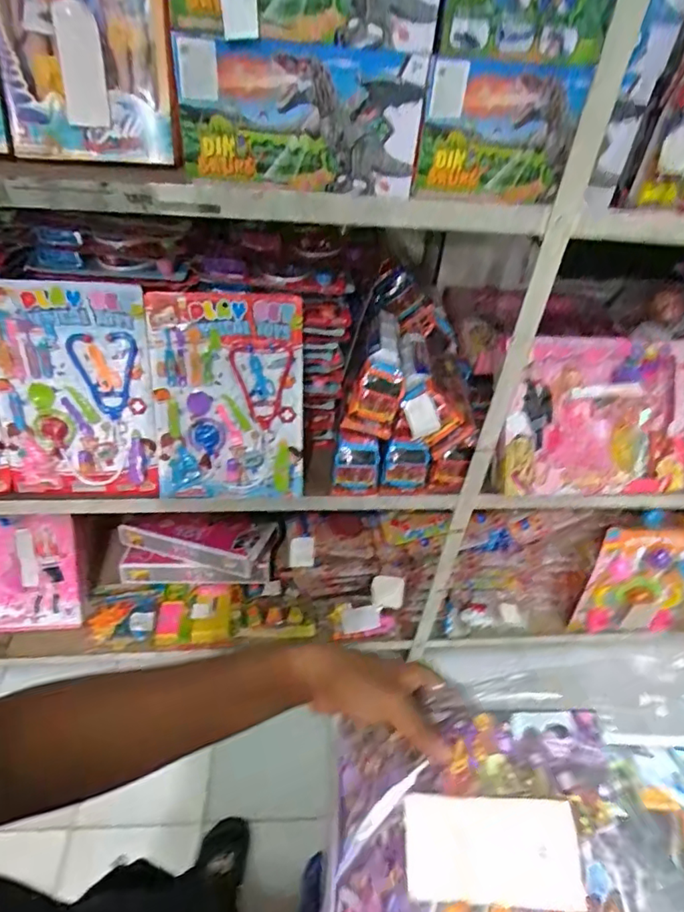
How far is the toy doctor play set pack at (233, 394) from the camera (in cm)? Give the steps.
Edge pixels: (223, 291), (223, 497)
Actual span ≈ 39.7 cm
Span in pixels = 497 − 291 = 206 px
Focal length ≈ 540 px
Depth = focal length × actual span / span in pixels = 540 × 39.7 / 206 = 104.1 cm
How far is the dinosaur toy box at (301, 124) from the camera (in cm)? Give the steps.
Edge pixels: (178, 104), (420, 126)
Actual span ≈ 33.3 cm
Span in pixels = √((420 − 178)² + (126 − 104)²) = 243 px
Depth = focal length × actual span / span in pixels = 540 × 33.3 / 243 = 74.0 cm
